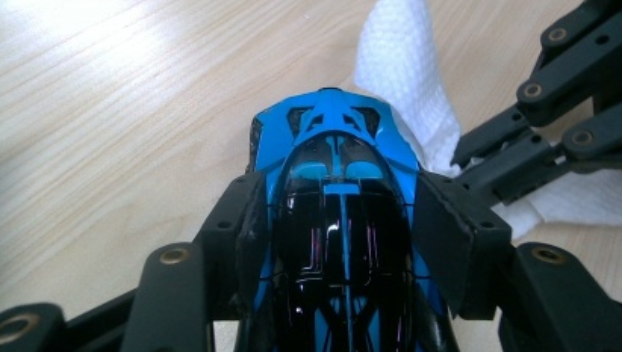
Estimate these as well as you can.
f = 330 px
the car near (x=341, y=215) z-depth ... 9 centimetres.
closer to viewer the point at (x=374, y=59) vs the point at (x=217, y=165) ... The point at (x=374, y=59).
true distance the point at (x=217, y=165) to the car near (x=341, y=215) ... 8 centimetres.
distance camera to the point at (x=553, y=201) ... 13 centimetres.
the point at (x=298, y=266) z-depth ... 8 centimetres.
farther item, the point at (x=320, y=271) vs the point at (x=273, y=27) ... The point at (x=273, y=27).
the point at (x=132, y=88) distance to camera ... 17 centimetres.
